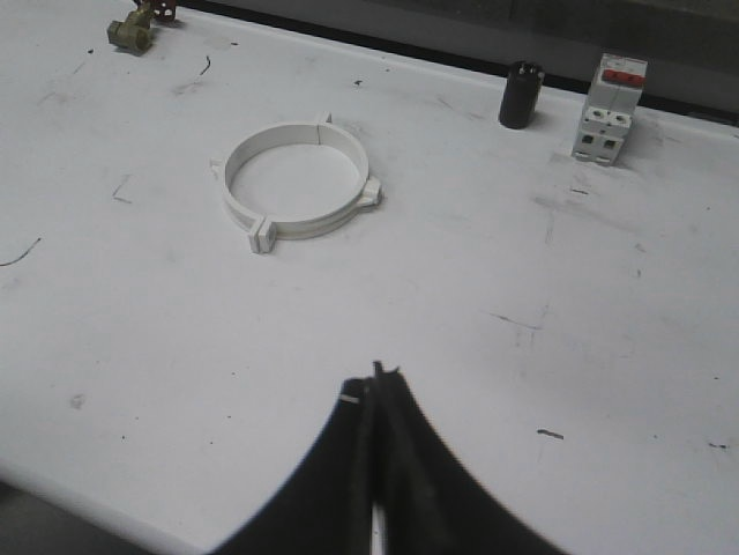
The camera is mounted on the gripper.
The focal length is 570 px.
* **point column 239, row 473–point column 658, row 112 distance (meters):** 0.47
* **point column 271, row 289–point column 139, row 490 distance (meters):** 0.15
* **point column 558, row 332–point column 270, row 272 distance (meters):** 0.21
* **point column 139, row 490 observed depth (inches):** 13
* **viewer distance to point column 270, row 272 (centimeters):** 42
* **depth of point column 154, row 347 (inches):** 15
